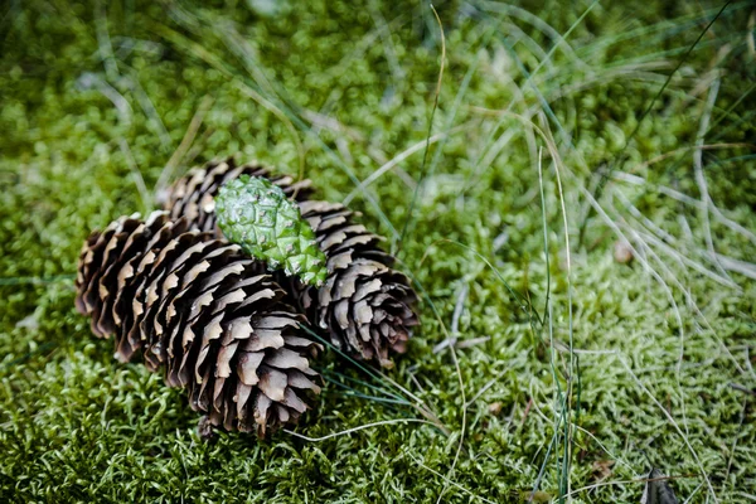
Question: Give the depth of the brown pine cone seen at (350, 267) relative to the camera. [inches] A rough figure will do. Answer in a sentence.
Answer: The depth of the brown pine cone seen at (350, 267) is 11 inches.

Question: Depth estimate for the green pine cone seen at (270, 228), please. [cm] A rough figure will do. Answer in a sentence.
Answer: The estimated depth of the green pine cone seen at (270, 228) from the camera is 26 centimeters.

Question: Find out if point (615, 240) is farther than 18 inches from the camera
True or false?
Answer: false

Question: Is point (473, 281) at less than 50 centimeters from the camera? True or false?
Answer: true

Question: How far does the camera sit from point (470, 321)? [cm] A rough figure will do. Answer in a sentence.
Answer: Looking through the camera, point (470, 321) is about 30 centimeters away.

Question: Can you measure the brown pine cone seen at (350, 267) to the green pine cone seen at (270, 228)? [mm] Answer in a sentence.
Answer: The straight-line distance between the brown pine cone seen at (350, 267) and the green pine cone seen at (270, 228) is 31 millimeters.

